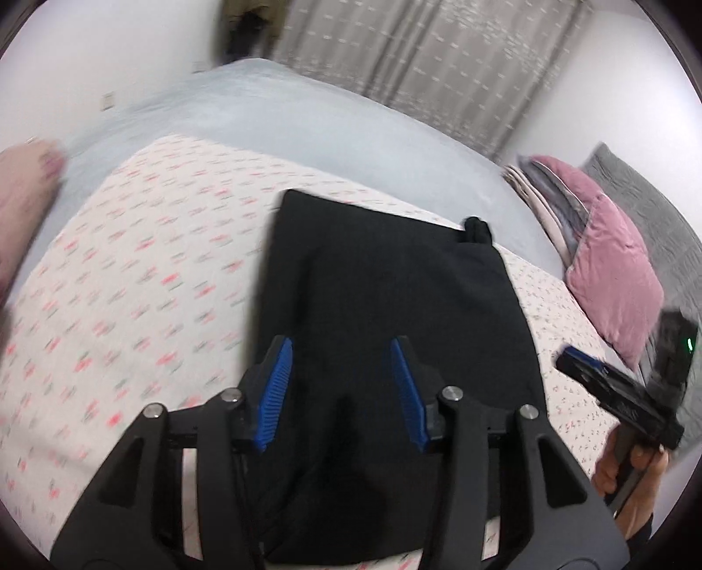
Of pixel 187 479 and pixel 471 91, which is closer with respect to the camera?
pixel 187 479

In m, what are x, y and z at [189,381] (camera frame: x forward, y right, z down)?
(0.184, -0.122, 0.083)

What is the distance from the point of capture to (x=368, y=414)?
174 mm

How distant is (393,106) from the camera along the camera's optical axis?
1.86 meters

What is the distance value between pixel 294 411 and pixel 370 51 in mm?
2284

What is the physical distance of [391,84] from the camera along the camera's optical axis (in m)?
1.70

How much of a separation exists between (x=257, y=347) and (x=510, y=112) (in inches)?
105.40

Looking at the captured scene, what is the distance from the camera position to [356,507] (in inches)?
5.03

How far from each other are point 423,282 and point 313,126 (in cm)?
51.6

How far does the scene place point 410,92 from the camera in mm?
1767

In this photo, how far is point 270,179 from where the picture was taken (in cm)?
38.4

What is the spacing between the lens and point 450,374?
217 mm

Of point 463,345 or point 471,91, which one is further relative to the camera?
point 471,91

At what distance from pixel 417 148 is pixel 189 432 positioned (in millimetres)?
897

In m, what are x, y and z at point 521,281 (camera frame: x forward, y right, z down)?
(0.486, 0.386, 0.006)

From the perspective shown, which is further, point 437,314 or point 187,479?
point 437,314

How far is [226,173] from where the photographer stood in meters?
0.36

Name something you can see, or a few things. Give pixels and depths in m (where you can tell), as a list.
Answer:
- pale blue bedspread (307,114): 0.642 m
- grey quilt (657,211)
- black padded garment (385,272): 0.269 m
- pink floral bolster (22,197)
- pink velvet pillow (614,272)
- cherry-print sheet (132,284): 0.209 m
